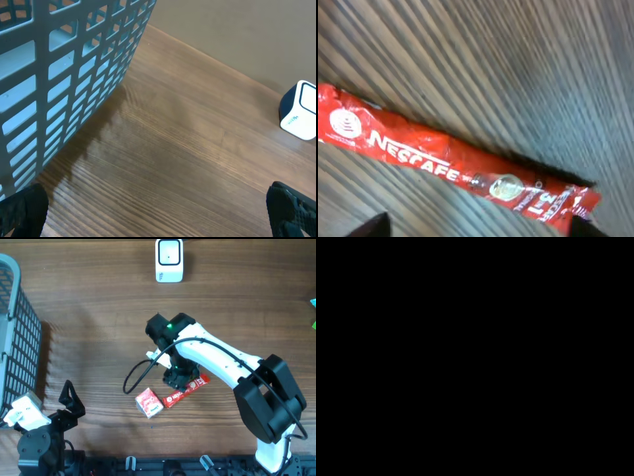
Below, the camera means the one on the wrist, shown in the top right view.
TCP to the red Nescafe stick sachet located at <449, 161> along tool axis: 0.043 meters
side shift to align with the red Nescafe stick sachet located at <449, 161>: 0.015 meters to the left
